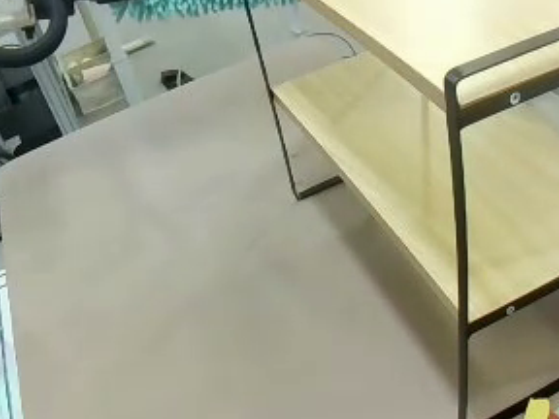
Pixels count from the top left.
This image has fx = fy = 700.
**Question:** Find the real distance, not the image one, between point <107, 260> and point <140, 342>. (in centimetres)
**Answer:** 16.0 centimetres

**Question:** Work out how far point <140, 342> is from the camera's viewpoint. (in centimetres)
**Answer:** 75.3 centimetres

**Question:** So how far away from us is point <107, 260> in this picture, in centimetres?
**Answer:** 87.3 centimetres

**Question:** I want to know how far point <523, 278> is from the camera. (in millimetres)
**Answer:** 500 millimetres

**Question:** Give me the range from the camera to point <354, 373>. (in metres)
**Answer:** 0.664 metres

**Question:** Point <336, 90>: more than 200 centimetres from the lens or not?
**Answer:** No

